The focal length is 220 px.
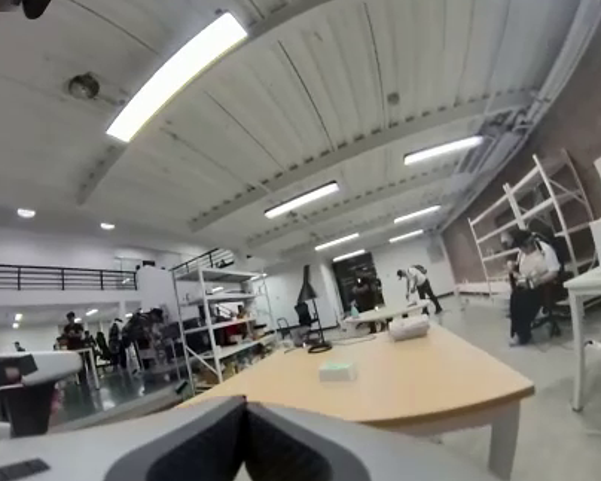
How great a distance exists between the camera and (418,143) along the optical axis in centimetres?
358.2

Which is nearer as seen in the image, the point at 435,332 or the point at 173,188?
the point at 435,332

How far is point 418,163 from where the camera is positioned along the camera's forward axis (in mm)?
4213

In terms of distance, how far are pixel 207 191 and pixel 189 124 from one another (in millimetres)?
1330

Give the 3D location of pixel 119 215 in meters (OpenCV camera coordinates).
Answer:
(-2.613, -0.492, 2.677)

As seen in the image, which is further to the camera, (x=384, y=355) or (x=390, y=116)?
(x=390, y=116)

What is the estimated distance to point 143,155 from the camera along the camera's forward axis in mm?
2144

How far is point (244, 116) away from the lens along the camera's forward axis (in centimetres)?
225.8

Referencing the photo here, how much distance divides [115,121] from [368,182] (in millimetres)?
4212

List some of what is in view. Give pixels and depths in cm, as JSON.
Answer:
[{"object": "soap", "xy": [338, 373], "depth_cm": 69.7}, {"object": "tabletop", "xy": [427, 387], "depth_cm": 50.1}]

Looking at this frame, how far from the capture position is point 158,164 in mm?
2374

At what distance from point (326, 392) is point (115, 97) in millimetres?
2506

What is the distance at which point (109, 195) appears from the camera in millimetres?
2421

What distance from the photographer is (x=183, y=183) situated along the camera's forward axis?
2.91 meters

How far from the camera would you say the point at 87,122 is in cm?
142.7

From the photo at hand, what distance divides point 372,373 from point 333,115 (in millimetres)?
2736

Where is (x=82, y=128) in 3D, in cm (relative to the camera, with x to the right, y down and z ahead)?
(-193.4, -119.4, 144.9)

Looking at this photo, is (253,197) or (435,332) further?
(253,197)
